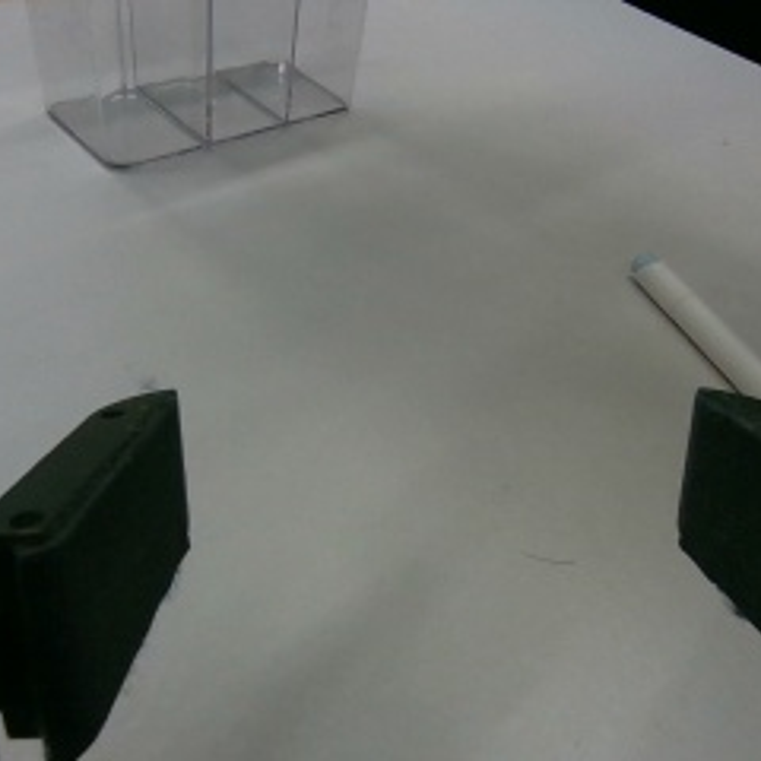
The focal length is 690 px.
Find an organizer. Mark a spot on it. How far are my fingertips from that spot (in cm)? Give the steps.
Where the fingertips would meet: pixel (439, 426), depth ≈ 11.4 cm
Organizer: pixel (172, 74), depth ≈ 25.2 cm
Ahead = object depth - fingertip depth = 25.2 - 11.4 = 13.8 cm
Right of the fingertips ≈ -8.6 cm
Down from the fingertips ≈ -12.0 cm
Distance = sqrt(ahead^2 + right^2 + down^2) = sqrt(13.8^2 + (-8.6)^2 + (-12.0)^2) = 20.2 cm
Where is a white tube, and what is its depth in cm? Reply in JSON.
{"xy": [737, 363], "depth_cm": 23.5}
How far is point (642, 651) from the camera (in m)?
0.165
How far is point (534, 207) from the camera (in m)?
0.300
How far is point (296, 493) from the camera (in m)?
0.179
